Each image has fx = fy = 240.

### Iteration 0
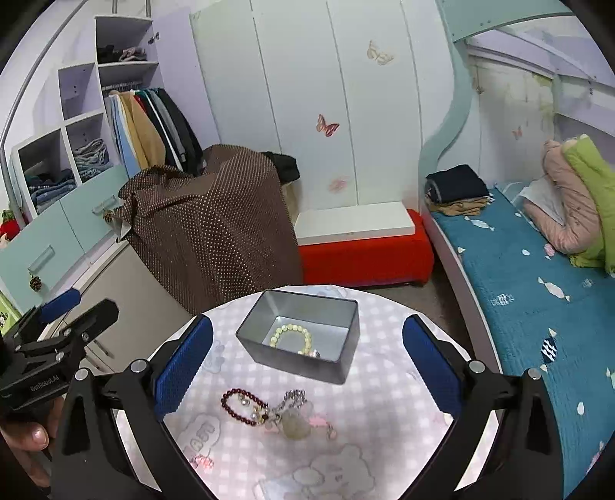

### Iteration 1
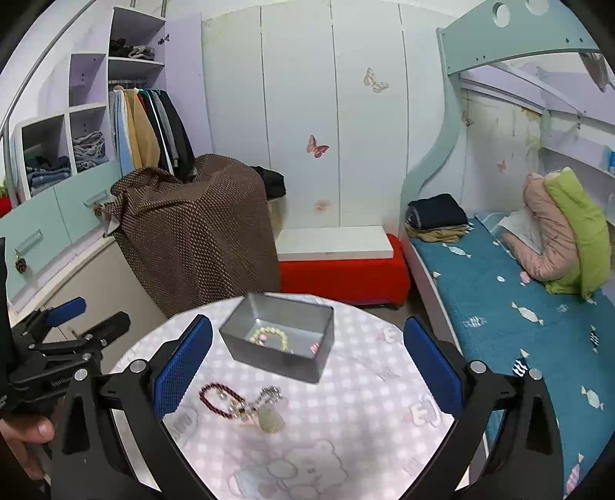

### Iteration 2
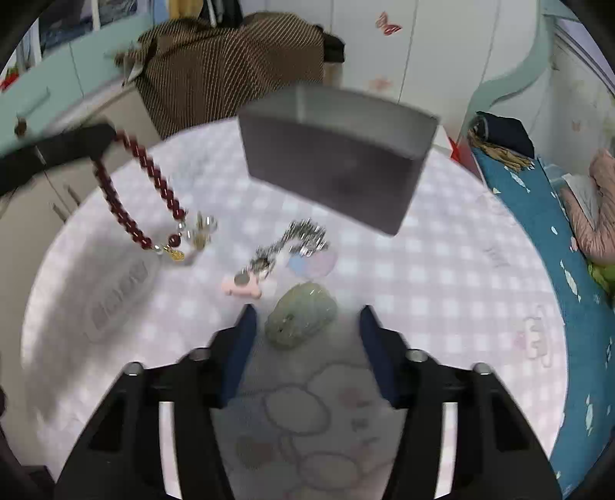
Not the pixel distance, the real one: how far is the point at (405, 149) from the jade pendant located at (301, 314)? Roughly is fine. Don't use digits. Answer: Eleven centimetres
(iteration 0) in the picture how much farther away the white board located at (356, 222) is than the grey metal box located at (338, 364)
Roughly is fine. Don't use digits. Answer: Ninety-eight centimetres
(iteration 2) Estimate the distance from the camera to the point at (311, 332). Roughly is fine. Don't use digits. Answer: Thirteen centimetres
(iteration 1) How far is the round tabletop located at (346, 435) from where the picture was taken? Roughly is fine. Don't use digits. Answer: Twenty-two centimetres
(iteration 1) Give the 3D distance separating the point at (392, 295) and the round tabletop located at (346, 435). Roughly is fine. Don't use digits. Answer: One hundred eleven centimetres
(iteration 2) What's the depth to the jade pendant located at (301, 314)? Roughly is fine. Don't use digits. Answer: Thirteen centimetres
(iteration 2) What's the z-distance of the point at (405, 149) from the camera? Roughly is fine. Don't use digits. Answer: Twelve centimetres
